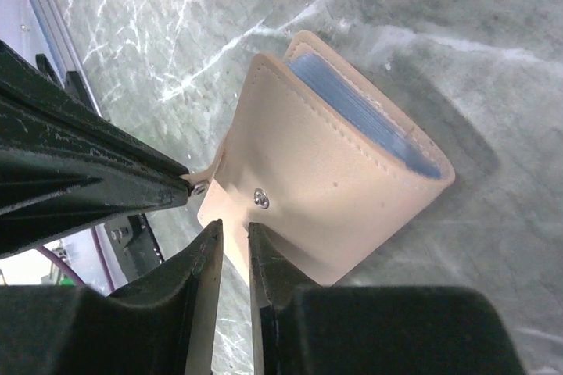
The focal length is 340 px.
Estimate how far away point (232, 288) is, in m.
0.231
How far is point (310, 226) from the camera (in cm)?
12.3
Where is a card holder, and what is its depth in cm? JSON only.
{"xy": [325, 152], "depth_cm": 10.6}
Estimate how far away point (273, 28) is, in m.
0.149
